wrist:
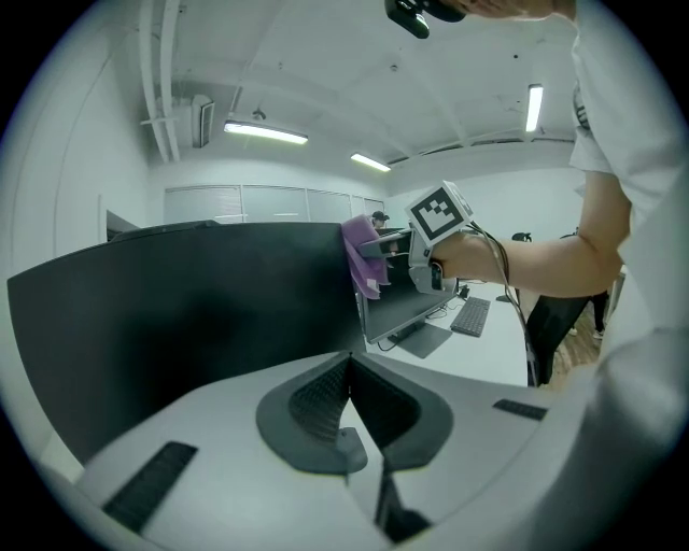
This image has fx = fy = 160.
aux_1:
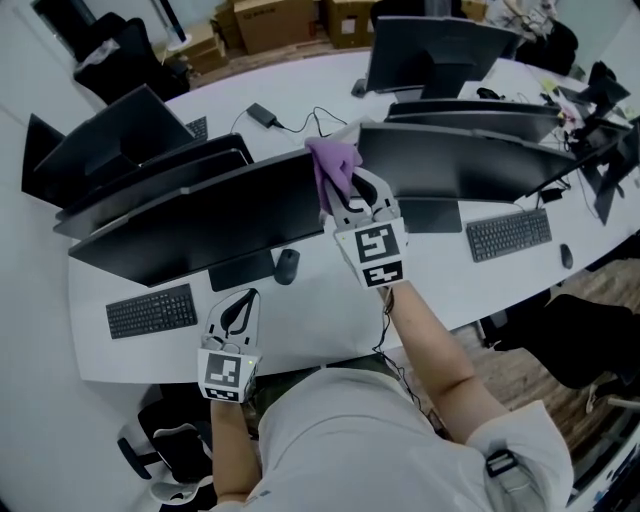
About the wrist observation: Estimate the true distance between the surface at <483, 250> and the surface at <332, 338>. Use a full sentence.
Between the surface at <483, 250> and the surface at <332, 338>, the distance is 274 mm.
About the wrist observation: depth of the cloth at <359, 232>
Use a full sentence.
The range from the camera to the cloth at <359, 232> is 309 mm.
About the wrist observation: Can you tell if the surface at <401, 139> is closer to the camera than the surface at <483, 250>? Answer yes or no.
No
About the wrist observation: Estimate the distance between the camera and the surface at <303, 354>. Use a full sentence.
The scene depth at the surface at <303, 354> is 229 mm.
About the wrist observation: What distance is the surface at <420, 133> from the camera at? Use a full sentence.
The camera sees the surface at <420, 133> at a depth of 2833 mm.
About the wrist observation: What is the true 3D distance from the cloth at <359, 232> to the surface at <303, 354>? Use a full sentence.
The direct distance between the cloth at <359, 232> and the surface at <303, 354> works out to 236 mm.
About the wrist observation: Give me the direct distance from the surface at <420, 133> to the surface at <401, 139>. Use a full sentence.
In the real scene, the surface at <420, 133> and the surface at <401, 139> are separated by 472 mm, point to point.
